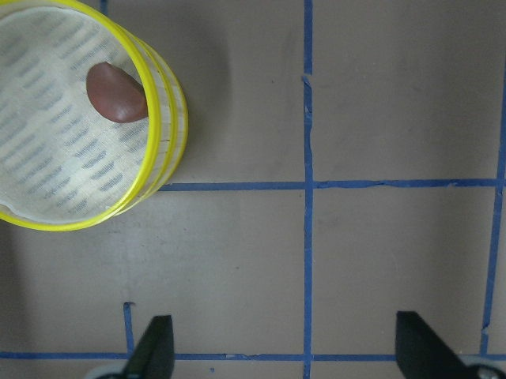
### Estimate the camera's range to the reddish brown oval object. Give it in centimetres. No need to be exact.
34 cm

